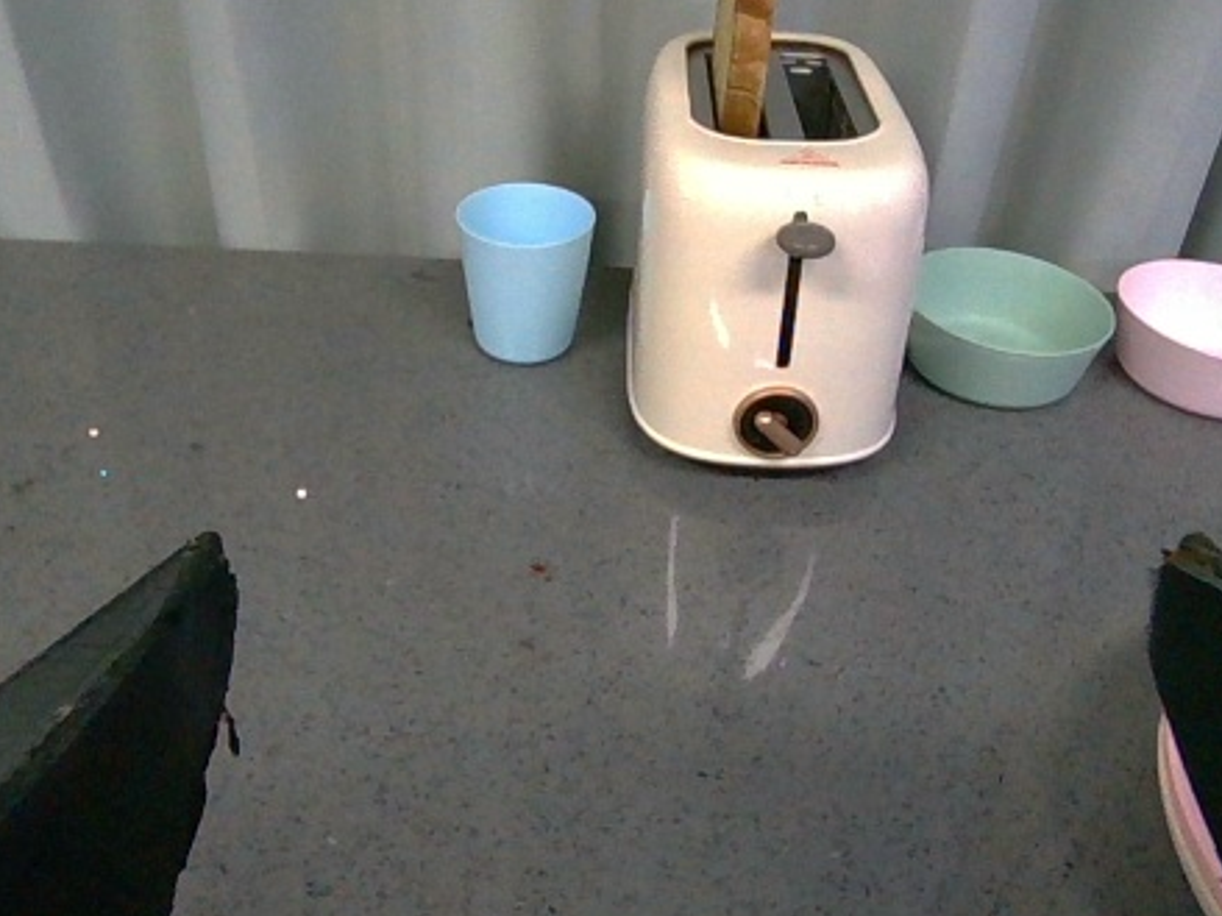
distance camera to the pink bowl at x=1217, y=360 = 23.6 inches
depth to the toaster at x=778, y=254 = 19.1 inches
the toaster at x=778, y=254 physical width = 5.0 inches
